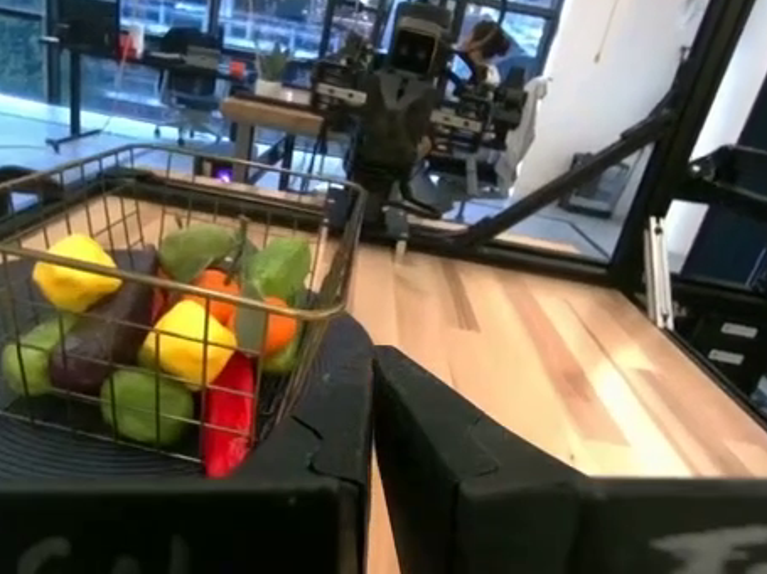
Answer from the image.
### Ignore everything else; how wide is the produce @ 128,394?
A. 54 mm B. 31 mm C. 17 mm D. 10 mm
A

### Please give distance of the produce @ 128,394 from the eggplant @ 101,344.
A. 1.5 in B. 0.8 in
A

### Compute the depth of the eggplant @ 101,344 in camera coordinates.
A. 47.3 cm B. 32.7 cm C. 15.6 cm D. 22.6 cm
B

